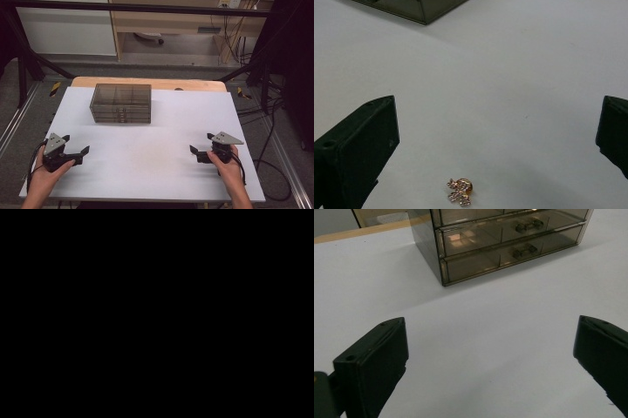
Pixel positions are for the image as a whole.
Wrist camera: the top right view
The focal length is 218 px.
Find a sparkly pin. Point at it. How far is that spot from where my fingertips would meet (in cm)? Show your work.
Where the fingertips would meet: at (494, 102), depth: about 11.2 cm
Sparkly pin: at (459, 191), depth: about 12.9 cm
Ahead = object depth - fingertip depth = 12.9 - 11.2 = 1.7 cm
Right of the fingertips: about -1.9 cm
Down from the fingertips: about 5.5 cm
Straight-line distance = sqrt(ahead^2 + right^2 + down^2) = sqrt(1.7^2 + (-1.9)^2 + 5.5^2) = 6.1 cm
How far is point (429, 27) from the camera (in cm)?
27.8
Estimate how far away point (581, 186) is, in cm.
12.9
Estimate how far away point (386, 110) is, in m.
0.079
